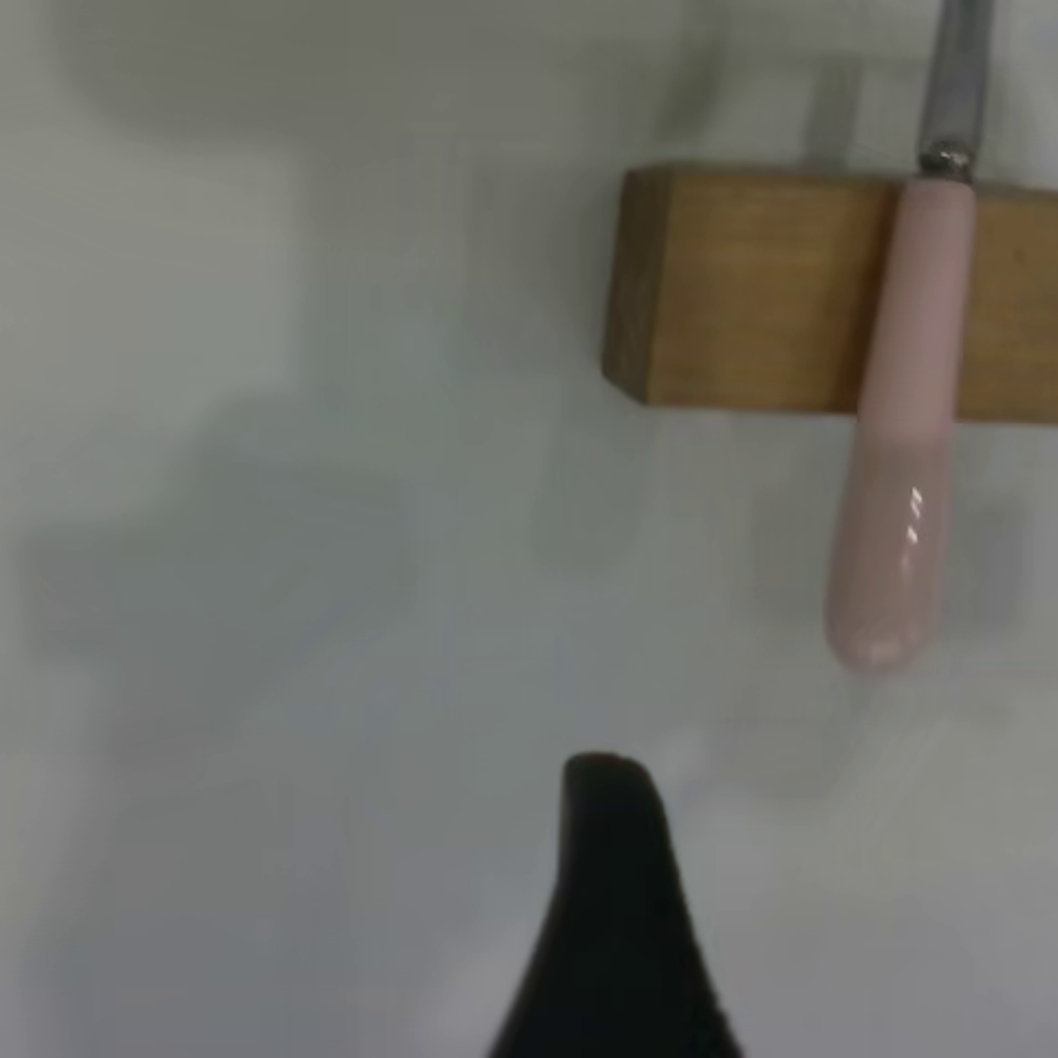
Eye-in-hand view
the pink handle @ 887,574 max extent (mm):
59
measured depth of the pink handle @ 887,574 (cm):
16.0
